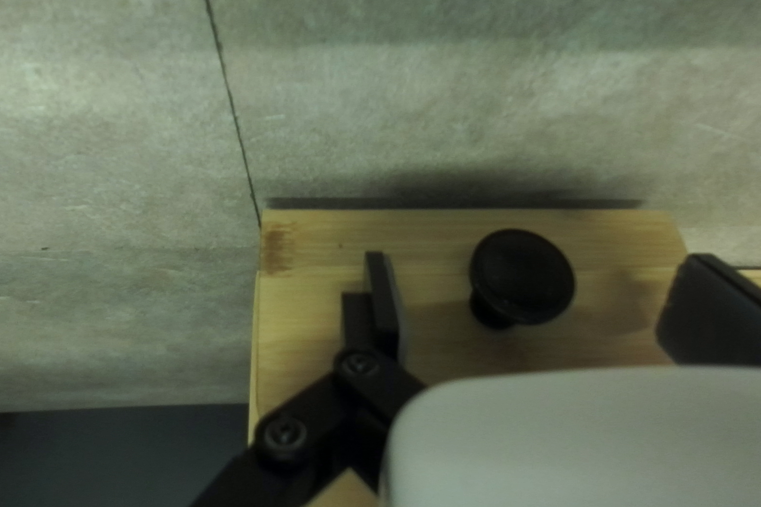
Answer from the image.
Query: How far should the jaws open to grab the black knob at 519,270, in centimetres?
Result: 3.3 centimetres.
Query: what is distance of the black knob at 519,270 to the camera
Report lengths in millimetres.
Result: 158 millimetres.
